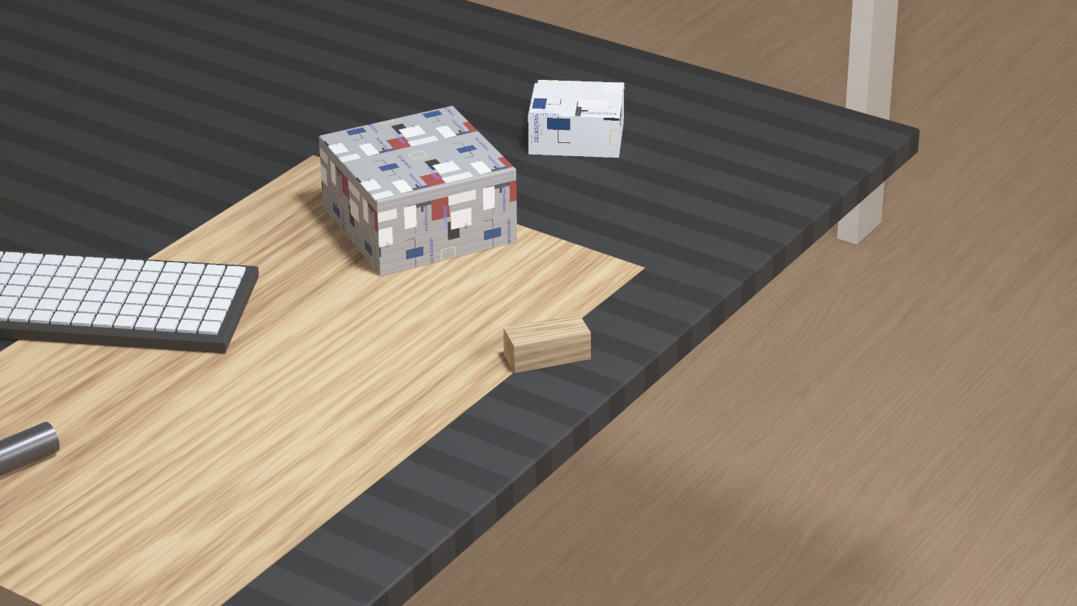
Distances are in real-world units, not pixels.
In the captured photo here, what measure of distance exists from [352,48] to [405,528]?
34.12 inches

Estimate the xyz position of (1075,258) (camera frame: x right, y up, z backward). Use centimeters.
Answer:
(86.1, 7.2, -400.5)

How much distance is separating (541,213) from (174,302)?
376 millimetres

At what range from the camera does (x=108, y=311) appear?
7.252ft

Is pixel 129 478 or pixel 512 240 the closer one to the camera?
pixel 129 478

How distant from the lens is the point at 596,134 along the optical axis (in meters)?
2.470

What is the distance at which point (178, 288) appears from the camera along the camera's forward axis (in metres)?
2.242

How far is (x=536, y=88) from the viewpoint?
98.92 inches

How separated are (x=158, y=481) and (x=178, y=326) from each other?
213 millimetres

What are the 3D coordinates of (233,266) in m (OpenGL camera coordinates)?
(-0.278, 0.033, -2.274)

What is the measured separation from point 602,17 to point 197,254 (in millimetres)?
2544

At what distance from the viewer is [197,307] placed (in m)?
2.215

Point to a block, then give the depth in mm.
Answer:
(547, 343), 2147 mm

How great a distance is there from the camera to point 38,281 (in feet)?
7.397

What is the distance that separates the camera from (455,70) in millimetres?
2650

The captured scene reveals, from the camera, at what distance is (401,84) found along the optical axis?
2.622 metres

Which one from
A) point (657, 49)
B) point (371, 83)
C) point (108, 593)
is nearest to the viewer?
point (108, 593)

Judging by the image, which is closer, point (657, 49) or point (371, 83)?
point (371, 83)
